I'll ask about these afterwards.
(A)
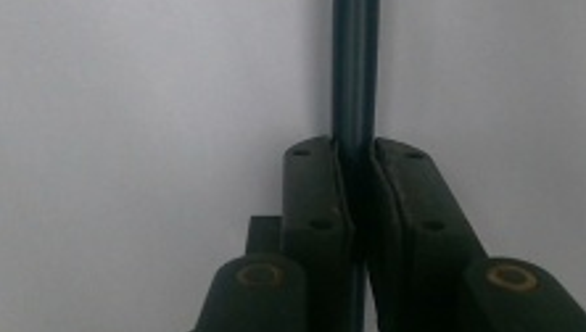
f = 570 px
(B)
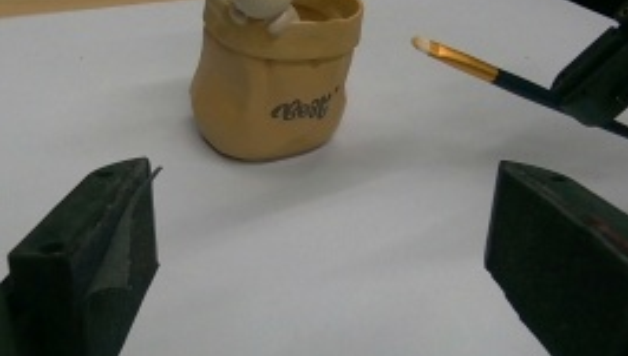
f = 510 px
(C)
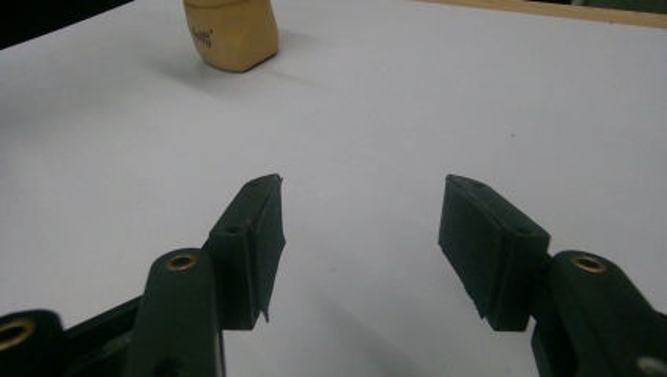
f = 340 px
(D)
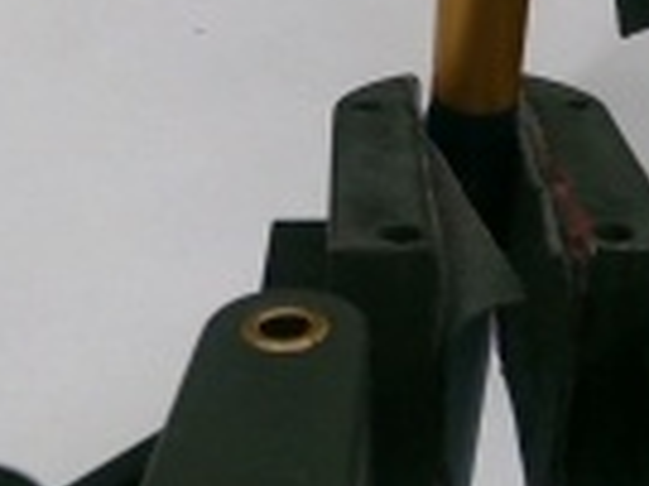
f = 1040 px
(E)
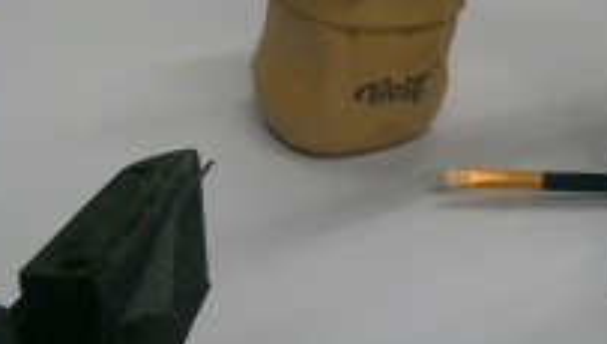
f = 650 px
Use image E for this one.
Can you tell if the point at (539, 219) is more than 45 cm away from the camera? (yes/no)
No
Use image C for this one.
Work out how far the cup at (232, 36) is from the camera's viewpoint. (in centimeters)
28.6
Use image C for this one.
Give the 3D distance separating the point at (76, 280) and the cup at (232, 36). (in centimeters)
21.4
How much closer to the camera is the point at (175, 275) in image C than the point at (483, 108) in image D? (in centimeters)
3.8
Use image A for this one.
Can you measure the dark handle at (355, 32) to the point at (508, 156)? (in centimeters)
4.2
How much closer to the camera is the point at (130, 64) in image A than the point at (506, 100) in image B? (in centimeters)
26.9
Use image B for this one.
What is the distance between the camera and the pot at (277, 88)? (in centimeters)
24.0
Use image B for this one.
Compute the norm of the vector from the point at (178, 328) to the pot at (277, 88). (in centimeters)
11.7
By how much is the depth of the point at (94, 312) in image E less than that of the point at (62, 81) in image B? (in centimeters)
22.4
